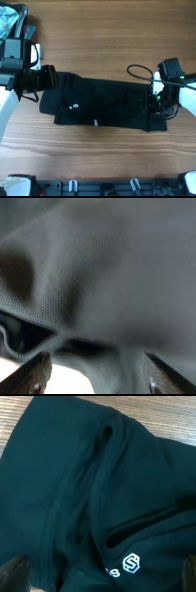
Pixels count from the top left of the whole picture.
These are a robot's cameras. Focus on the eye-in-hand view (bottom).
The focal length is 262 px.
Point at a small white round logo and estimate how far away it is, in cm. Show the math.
Position in the image: (131, 563)
Endpoints: (130, 553), (130, 573)
Size in pixels = 573 − 553 = 20 px
Actual size ≈ 1.8 cm
Distance from the camera = focal length × actual size ÷ size in pixels = 262 × 1.8 ÷ 20 = 23.6 cm
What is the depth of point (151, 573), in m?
0.25
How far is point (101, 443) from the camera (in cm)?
23.3
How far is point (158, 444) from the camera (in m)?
0.26
